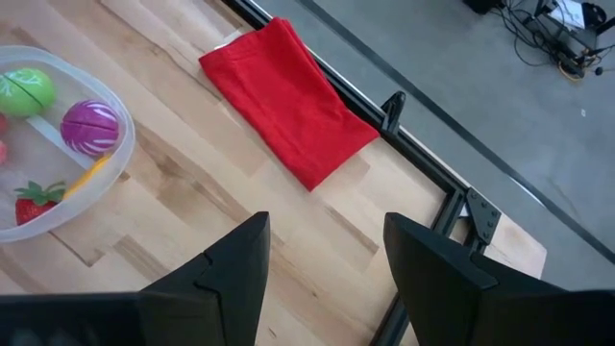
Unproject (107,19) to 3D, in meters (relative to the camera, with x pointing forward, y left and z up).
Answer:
(0.399, 0.255, 0.196)

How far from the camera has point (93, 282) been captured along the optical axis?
29.1 centimetres

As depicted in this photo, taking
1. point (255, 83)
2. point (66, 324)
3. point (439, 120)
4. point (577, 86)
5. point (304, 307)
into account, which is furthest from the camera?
point (577, 86)

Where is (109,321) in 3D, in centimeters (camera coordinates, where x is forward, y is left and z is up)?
(3.5, 2.2, -1.7)

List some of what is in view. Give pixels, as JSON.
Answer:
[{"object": "clear round tupperware", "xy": [119, 158]}]

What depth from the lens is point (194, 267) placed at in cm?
6.6

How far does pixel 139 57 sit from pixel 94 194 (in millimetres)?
196

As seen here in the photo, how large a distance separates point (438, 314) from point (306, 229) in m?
0.301

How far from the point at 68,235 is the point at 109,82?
182 mm

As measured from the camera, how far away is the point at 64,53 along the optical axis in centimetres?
36.6

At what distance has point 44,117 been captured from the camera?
0.332 m

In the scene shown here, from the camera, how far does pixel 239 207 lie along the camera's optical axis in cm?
35.9

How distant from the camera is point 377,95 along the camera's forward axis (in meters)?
1.736

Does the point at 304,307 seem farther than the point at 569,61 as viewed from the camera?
No

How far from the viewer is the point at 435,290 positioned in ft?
0.247

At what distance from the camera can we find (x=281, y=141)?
39.9 centimetres

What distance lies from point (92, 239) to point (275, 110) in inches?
9.79
